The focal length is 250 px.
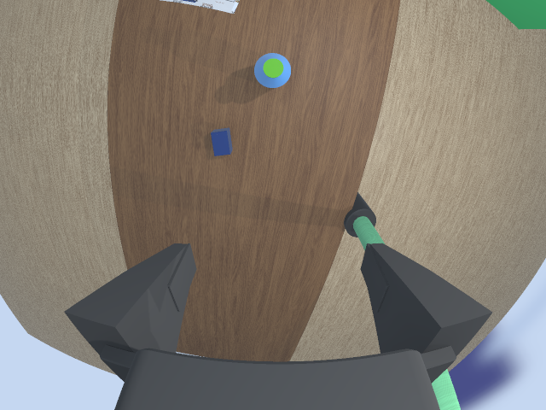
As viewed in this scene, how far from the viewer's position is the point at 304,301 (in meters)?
0.794

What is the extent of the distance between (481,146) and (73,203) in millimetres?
3159

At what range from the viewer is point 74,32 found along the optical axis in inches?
36.68

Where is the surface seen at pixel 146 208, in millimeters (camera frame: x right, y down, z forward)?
(-350, 11, 620)

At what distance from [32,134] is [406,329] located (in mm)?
2306

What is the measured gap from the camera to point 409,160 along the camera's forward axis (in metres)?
1.405

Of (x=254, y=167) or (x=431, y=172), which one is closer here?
(x=254, y=167)

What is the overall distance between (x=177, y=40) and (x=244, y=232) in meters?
0.511

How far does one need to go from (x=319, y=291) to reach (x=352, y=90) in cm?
61.4

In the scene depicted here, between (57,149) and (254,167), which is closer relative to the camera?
(254,167)

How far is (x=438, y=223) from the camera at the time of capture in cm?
163.8

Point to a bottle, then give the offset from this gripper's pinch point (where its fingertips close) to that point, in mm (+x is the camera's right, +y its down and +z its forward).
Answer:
(272,70), offset (-3, -223, 208)

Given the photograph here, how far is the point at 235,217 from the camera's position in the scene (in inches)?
25.08

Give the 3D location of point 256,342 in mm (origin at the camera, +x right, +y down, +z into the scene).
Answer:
(-69, 568, 913)

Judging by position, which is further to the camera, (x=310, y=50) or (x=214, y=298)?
(x=214, y=298)

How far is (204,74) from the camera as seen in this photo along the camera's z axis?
18.63 inches

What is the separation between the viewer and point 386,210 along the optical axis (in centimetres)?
157.1

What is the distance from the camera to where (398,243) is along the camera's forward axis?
1709 mm

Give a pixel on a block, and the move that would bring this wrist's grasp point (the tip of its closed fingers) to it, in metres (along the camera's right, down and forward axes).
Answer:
(221, 142), offset (-0.113, -0.160, 0.389)
